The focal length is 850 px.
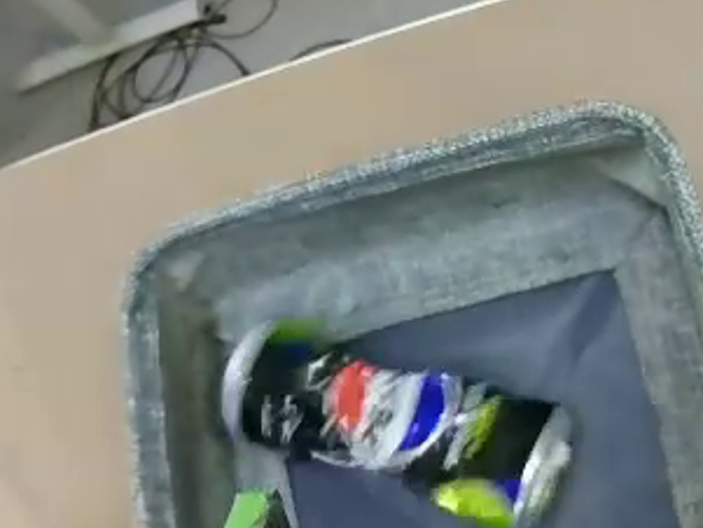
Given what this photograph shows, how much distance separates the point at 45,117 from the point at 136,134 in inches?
54.38

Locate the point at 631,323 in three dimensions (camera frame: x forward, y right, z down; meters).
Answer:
(0.336, 0.115, 0.025)

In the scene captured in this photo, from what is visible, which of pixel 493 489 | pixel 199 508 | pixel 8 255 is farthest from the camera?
pixel 8 255

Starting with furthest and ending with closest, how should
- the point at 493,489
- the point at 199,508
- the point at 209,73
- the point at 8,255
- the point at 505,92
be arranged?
1. the point at 209,73
2. the point at 8,255
3. the point at 505,92
4. the point at 199,508
5. the point at 493,489

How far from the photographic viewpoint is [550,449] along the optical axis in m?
0.30

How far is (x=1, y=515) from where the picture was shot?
0.43 m

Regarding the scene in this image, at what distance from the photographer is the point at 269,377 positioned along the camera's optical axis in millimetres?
350

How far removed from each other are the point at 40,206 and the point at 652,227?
34.1 cm

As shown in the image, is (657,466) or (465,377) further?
(465,377)

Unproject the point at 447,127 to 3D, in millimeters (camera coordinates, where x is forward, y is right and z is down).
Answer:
(407, 46, -66)

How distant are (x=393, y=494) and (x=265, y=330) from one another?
0.09 m

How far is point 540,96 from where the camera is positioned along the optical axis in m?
0.40

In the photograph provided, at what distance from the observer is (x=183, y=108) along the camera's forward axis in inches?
18.22

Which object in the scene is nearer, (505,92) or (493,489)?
(493,489)

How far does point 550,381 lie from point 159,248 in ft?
0.55

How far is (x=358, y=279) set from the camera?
1.212 feet

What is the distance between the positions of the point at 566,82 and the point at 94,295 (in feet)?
0.89

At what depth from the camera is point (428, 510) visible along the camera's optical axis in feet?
1.14

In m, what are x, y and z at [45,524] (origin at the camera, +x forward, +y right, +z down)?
(0.416, -0.163, 0.138)

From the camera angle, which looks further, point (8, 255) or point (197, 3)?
point (197, 3)

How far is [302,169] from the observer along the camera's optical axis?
0.43 m

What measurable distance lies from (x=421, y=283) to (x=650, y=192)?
4.13 inches

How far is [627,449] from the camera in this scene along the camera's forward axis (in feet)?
1.06
